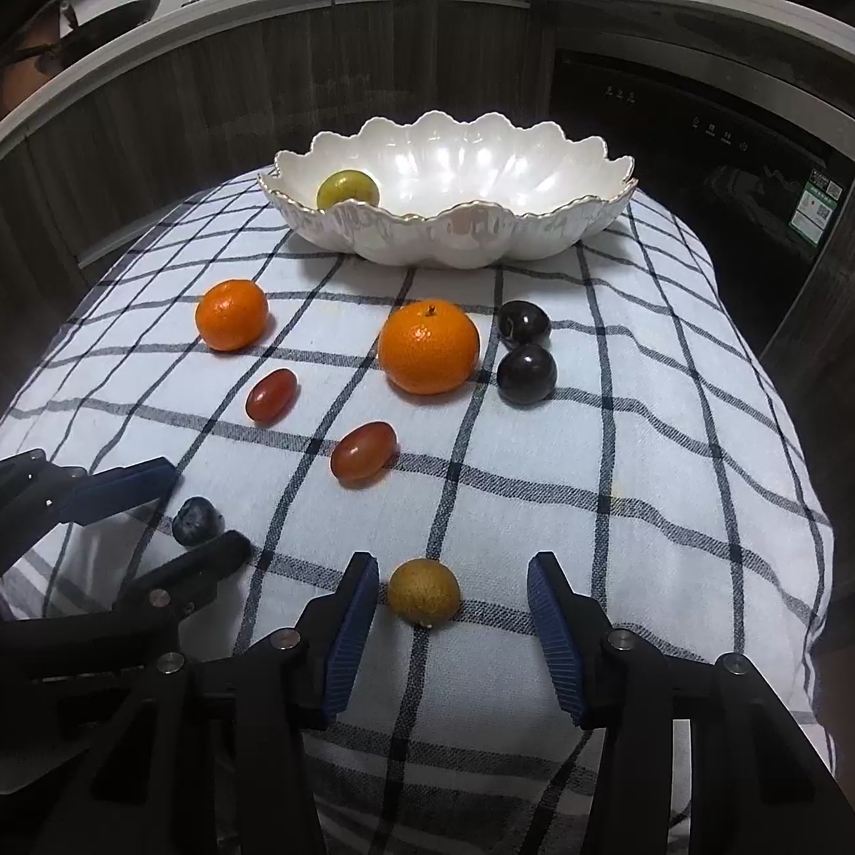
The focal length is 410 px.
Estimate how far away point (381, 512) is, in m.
0.153
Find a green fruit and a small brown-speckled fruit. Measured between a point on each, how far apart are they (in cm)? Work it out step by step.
Green fruit: at (342, 185), depth ≈ 23.8 cm
Small brown-speckled fruit: at (422, 589), depth ≈ 12.0 cm
Gap across the image ≈ 24.4 cm
Depth gap = 23.8 - 12.0 = 11.8 cm
Total distance = sqrt(gap across the image^2 + depth gap^2) = sqrt(24.4^2 + 11.8^2) = 27.1 cm
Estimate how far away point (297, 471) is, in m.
0.163
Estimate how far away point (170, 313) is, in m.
0.233
